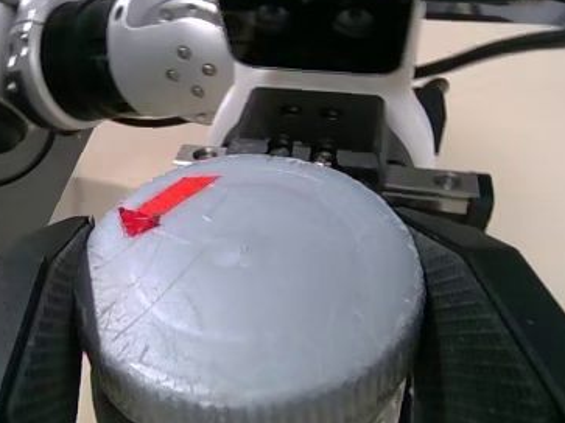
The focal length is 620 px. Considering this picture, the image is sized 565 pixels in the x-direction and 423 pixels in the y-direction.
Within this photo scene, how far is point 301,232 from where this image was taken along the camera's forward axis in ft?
0.288

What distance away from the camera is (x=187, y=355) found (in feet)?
0.237

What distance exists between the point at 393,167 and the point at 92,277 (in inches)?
3.35

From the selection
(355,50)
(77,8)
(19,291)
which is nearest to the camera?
(19,291)

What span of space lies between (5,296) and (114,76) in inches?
8.12

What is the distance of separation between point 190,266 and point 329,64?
3.41 inches

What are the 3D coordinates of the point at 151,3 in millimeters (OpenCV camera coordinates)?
(-56, -90, 256)

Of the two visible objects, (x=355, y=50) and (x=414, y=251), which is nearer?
(x=414, y=251)

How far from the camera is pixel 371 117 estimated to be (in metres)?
0.149

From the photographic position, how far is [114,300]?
79 millimetres

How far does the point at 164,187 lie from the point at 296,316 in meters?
0.031

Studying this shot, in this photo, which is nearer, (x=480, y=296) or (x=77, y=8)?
(x=480, y=296)

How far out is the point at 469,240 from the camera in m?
0.088

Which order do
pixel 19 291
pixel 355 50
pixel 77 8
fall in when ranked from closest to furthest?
pixel 19 291 < pixel 355 50 < pixel 77 8

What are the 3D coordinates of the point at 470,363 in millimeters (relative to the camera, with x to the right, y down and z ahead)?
(22, 18, 77)

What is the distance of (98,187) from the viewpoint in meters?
0.412

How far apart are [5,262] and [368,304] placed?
0.047 metres

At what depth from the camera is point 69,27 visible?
260 millimetres

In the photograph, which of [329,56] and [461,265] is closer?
[461,265]

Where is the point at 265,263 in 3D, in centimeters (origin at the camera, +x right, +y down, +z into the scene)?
(-0.3, 0.7, 8.3)

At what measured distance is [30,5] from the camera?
26.5 centimetres

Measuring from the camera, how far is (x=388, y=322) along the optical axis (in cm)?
8.0

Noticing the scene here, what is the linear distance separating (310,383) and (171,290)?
0.021 m
